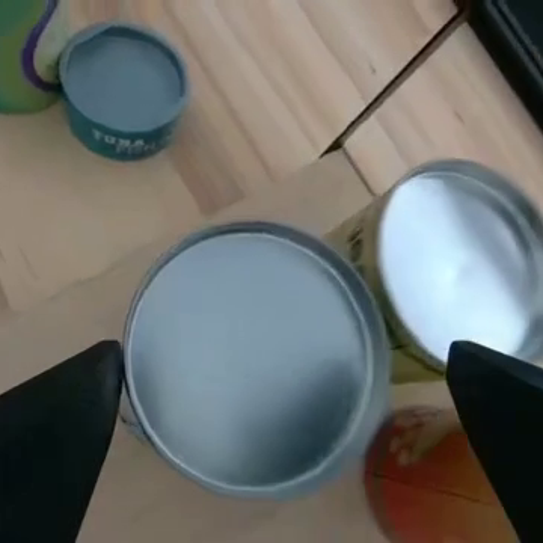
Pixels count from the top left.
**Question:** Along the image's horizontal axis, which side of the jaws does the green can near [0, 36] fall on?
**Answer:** left

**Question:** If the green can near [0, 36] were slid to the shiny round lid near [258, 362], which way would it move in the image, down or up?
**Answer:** down

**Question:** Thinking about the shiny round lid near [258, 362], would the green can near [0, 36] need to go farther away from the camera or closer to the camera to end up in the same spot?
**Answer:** closer

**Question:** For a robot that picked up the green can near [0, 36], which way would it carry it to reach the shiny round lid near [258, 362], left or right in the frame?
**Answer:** right

